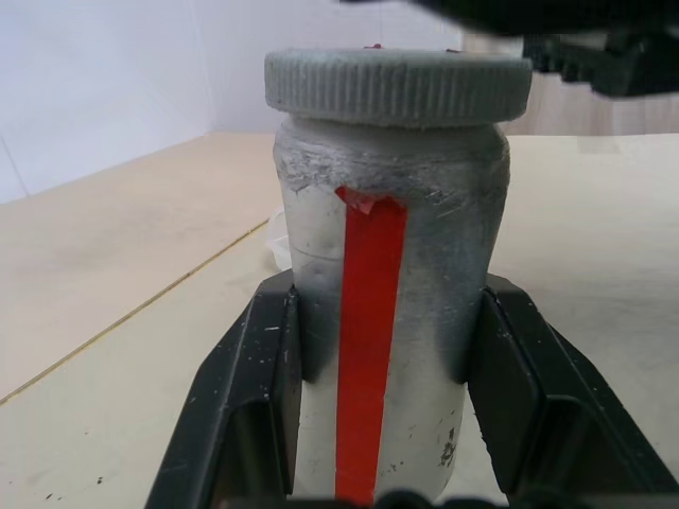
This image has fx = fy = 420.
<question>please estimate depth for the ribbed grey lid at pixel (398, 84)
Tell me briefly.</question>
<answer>Roughly 2.3 in from the viewpoint.</answer>
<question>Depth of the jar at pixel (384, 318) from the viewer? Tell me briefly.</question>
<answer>Estimated at 2.8 in.</answer>
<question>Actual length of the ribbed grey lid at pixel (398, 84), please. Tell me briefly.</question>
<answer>Roughly 1.7 in.</answer>
